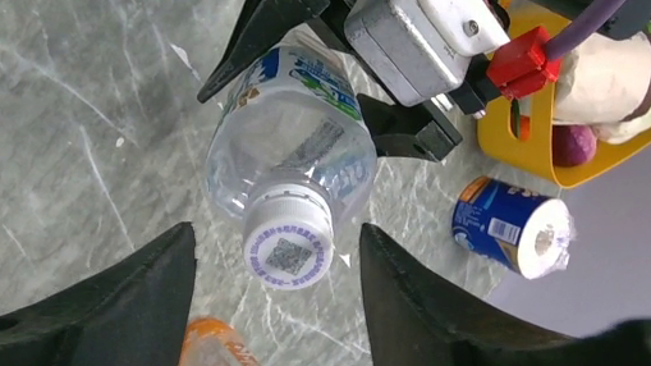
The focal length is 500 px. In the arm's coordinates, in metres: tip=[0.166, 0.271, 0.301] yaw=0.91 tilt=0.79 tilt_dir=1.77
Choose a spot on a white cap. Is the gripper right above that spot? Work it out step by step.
White cap: at (288, 220)
Going straight down, the gripper lands at: (254, 221)
Gap right in the image: about 0.009 m
Gap up in the image: about 0.000 m
Image right, in the arm's axes = (cos(yaw), sin(yaw)) = (cos(0.91), sin(0.91)) = (0.614, 0.790)
Image up, in the arm's axes = (-sin(yaw), cos(yaw)) = (-0.790, 0.614)
Move = gap right * image right + gap up * image up = 0.009 * (0.614, 0.790) + 0.000 * (-0.790, 0.614) = (0.006, 0.007) m
New position = tip + move = (0.166, 0.271) + (0.006, 0.007) = (0.172, 0.278) m
Length of the move = sqrt(0.006^2 + 0.007^2) = 0.009 m
Lined up (within 0.02 m)? 0.009 < 0.02, so yes
